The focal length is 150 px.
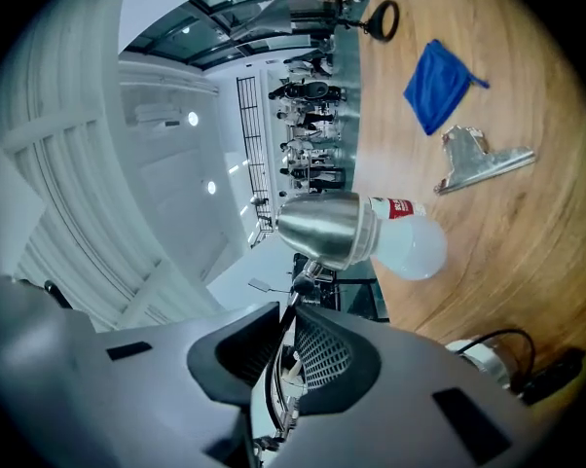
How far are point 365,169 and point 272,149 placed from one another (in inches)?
208.99

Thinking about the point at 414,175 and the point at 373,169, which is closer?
the point at 414,175

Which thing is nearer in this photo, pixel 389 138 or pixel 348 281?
pixel 389 138

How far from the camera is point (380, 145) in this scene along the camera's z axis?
411 mm

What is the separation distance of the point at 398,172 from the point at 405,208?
0.163m

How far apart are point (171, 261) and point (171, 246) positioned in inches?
7.40

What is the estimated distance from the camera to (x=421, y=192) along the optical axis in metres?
0.245

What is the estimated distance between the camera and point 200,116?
3.684 m

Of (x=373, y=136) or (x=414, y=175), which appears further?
(x=373, y=136)

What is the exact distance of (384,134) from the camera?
368 mm

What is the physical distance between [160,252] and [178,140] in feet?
12.462

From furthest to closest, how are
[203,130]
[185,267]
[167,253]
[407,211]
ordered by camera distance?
[203,130], [185,267], [167,253], [407,211]

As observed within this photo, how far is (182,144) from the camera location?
11.003ft

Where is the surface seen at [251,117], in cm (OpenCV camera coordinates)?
(-142.3, -406.7, 423.1)

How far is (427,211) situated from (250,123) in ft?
19.432

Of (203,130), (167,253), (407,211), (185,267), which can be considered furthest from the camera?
(203,130)

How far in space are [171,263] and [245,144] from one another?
16.354 feet

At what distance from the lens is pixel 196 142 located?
151.78 inches

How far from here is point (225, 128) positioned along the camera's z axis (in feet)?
14.590

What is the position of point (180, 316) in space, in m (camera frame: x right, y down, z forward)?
(-1.822, 1.336, 1.832)

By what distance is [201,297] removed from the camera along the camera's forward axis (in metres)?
2.087

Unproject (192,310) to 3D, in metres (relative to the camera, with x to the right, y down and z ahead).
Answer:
(-1.783, 1.357, 2.110)

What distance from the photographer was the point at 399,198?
0.333 metres
